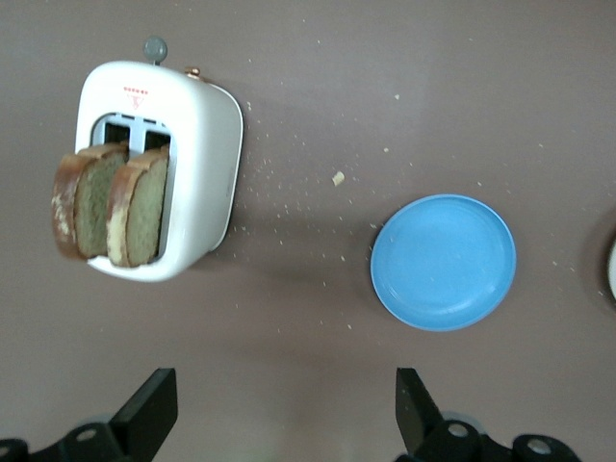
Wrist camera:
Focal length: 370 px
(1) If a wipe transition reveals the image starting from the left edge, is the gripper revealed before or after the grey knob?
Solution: after
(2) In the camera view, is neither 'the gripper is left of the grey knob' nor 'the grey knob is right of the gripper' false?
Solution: no
